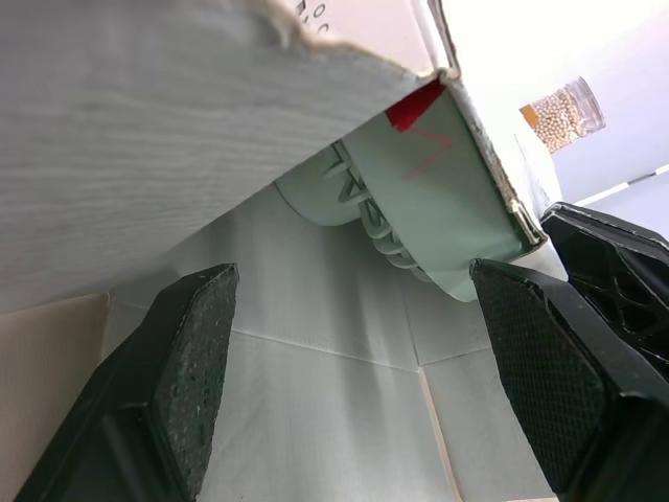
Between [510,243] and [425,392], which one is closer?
[510,243]

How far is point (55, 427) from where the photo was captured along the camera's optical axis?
0.071 m

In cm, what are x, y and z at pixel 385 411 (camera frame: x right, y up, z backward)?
(1.8, -5.6, -15.2)

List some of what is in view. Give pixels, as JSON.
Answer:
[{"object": "pale green fan", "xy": [424, 177]}]

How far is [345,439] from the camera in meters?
0.127

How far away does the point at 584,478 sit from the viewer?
62 mm

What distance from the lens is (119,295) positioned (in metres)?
0.083

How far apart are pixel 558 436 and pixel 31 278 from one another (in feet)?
0.283

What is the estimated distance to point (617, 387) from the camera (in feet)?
0.182

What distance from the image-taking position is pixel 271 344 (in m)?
0.117

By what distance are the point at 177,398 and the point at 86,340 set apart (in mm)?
29

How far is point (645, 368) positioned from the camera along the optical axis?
2.29 inches

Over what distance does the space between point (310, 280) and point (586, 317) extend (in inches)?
3.62

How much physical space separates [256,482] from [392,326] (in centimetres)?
9.9

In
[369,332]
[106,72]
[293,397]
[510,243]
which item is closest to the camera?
[106,72]

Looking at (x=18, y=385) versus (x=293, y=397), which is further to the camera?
(x=293, y=397)

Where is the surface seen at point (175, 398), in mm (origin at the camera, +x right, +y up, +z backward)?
(-24, -21, -61)

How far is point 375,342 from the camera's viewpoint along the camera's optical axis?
16.5cm
